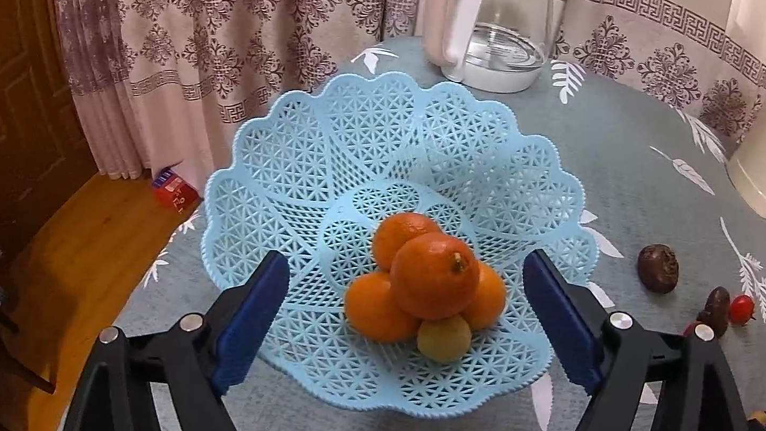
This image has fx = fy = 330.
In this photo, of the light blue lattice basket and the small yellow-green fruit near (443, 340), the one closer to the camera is the small yellow-green fruit.
